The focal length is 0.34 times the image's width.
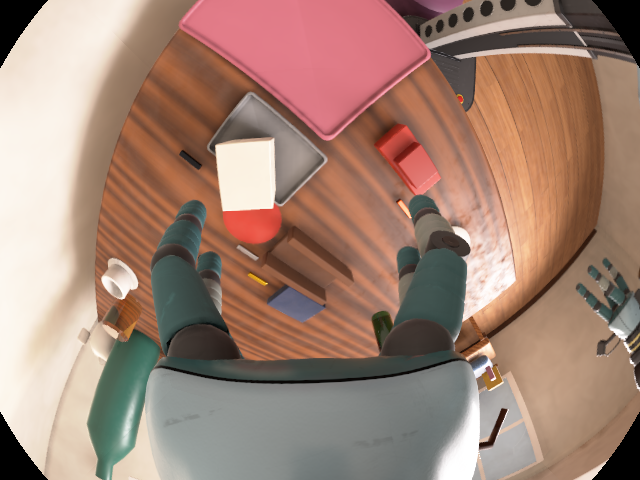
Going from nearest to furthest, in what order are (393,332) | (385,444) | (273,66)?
(385,444), (393,332), (273,66)

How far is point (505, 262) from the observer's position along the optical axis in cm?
53.5

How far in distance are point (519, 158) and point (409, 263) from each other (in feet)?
6.06

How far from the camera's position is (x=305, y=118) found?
11.72 inches

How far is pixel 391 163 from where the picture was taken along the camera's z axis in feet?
1.06

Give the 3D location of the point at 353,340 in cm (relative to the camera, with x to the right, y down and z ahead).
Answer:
(11.3, 33.9, 67.9)

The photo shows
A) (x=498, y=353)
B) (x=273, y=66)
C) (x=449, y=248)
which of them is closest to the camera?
(x=449, y=248)

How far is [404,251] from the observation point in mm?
134

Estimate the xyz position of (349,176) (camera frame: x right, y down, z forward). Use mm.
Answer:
(51, -111, 368)

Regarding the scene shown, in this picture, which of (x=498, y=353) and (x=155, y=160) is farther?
(x=498, y=353)

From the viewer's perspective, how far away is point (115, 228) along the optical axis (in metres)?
0.38

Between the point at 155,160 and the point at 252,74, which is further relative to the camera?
the point at 155,160

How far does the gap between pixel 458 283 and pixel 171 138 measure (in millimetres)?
435

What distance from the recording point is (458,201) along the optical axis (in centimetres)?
40.5

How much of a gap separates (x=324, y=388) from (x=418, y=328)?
1.04 inches

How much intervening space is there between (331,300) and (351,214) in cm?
24.8

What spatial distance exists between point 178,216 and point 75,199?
0.92m

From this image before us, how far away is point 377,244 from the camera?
455mm

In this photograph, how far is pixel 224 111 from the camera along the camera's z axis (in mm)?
287

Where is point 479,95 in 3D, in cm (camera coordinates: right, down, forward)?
(96.2, -87.1, 86.3)

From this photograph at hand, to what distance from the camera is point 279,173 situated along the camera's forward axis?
352mm

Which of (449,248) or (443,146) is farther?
(443,146)

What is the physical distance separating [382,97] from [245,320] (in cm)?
63.4
